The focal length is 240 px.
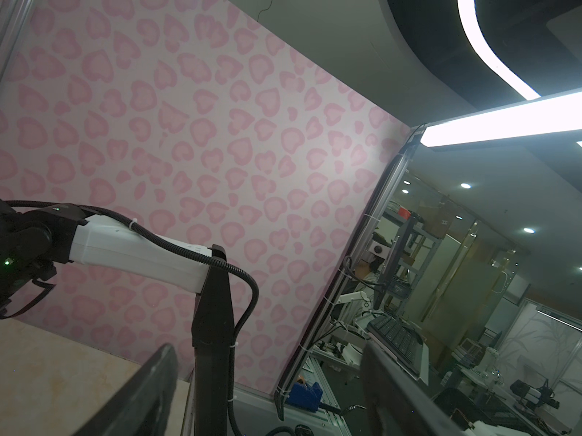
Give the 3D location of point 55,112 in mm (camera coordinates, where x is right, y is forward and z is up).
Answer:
(-590, 552, 249)

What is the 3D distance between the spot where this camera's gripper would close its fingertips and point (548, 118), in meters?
0.614

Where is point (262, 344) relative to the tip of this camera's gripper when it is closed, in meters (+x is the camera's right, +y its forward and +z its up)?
(-0.088, 0.695, -0.335)

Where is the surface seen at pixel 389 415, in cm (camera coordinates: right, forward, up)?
(2.9, 7.8, -5.6)

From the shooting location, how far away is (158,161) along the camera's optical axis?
637 mm

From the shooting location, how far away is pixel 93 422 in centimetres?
5.6

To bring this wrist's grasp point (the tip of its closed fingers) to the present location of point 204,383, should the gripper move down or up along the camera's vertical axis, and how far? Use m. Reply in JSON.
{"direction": "down", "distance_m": 0.190}

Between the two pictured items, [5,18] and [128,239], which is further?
[5,18]

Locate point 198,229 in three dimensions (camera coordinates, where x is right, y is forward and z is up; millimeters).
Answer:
(-274, 694, -33)

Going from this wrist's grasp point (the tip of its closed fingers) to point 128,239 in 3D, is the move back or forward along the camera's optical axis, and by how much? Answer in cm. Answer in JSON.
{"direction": "forward", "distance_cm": 21.8}

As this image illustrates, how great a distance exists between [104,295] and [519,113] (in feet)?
3.432

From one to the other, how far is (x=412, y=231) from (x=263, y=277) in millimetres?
432

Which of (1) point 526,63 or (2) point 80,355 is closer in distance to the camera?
(2) point 80,355

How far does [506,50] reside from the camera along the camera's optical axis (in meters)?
1.810

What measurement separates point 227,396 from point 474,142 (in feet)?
2.250

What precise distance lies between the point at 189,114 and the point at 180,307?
524mm

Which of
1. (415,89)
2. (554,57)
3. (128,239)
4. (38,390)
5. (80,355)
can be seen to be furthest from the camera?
(415,89)

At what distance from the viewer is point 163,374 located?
0.079 metres

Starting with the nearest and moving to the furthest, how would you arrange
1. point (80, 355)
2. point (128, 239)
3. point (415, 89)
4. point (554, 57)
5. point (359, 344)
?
point (128, 239) → point (80, 355) → point (359, 344) → point (554, 57) → point (415, 89)

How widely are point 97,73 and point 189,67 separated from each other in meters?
0.227

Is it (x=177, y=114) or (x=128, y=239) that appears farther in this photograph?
(x=177, y=114)

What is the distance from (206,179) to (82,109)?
34.5 centimetres

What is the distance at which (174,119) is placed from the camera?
0.633 metres

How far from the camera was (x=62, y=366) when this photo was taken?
513 millimetres

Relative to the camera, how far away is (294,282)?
788mm

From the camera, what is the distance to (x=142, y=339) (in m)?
0.690

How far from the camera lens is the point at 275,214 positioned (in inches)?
29.29
